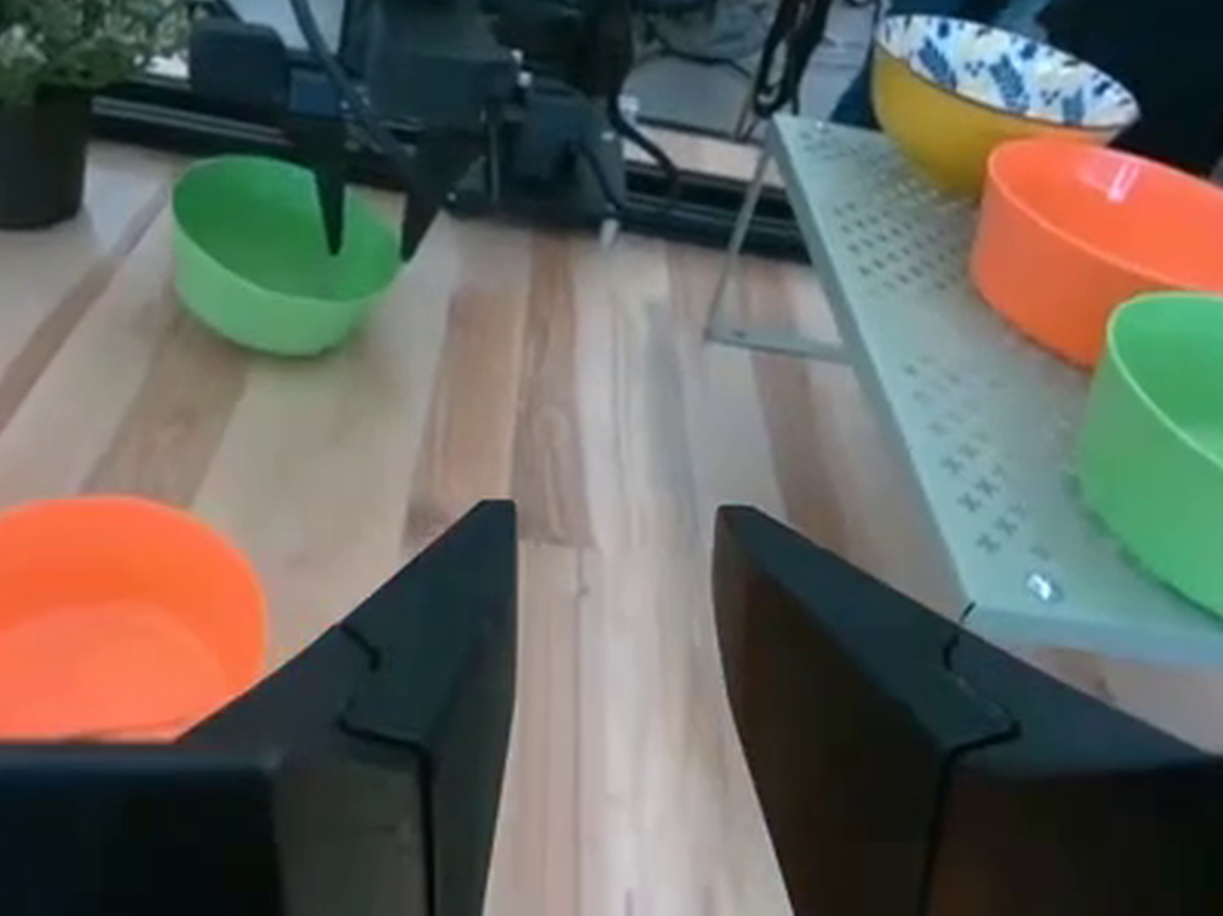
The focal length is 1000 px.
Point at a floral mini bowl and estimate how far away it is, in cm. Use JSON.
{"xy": [942, 117], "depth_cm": 41.9}
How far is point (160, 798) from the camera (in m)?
0.035
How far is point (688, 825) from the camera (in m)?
0.340
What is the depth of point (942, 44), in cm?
49.3
